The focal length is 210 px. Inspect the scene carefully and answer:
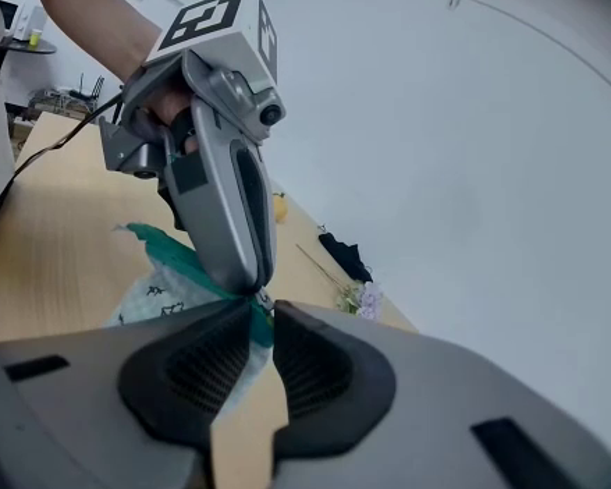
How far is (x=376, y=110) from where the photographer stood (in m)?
0.797

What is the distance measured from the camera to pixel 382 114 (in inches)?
31.15

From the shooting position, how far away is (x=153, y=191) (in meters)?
0.372

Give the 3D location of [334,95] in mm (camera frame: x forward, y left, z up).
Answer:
(867, -170, 709)

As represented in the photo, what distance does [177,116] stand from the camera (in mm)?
96

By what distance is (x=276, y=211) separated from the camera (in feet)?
2.172

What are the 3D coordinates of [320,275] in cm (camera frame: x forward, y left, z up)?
(63.9, -4.6, -9.1)

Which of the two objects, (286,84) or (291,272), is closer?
(291,272)

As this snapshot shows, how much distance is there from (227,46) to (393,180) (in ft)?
2.796

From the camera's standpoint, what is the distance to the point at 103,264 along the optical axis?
0.209 meters

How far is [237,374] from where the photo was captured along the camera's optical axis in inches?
4.12

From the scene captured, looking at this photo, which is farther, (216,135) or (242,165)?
(242,165)

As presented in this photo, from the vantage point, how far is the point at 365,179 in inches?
33.99

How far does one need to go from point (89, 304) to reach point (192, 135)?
0.794 ft

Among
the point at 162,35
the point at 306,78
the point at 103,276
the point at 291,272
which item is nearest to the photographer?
the point at 162,35

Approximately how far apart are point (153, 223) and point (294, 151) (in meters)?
0.846

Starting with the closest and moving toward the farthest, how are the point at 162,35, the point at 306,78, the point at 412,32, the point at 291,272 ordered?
1. the point at 162,35
2. the point at 291,272
3. the point at 412,32
4. the point at 306,78

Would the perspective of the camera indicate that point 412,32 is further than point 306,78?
No

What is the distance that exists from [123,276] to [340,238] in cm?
82.6

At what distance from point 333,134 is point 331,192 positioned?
27.9cm

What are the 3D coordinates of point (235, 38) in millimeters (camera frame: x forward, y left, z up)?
(71, 32, 105)

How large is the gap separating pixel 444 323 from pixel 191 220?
0.965 m

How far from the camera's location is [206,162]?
0.092 metres
